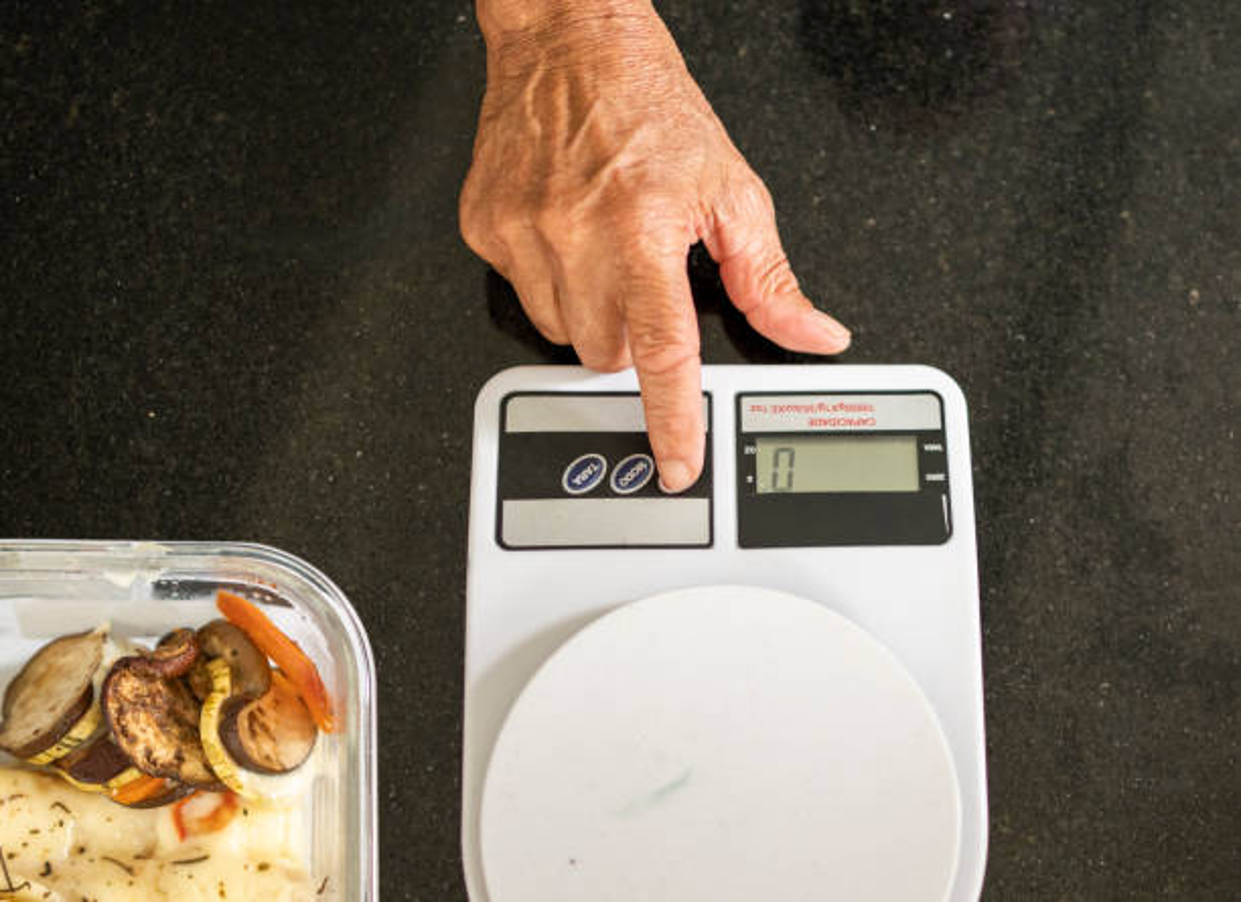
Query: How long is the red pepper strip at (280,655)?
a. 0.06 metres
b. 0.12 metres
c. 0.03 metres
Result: a
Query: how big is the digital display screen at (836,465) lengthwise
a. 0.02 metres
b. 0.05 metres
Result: b
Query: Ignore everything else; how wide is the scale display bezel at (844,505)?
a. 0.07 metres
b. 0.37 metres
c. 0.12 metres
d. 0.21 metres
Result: a
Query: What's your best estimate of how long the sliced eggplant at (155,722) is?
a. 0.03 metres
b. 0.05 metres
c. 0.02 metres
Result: b
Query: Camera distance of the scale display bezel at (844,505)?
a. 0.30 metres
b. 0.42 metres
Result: b
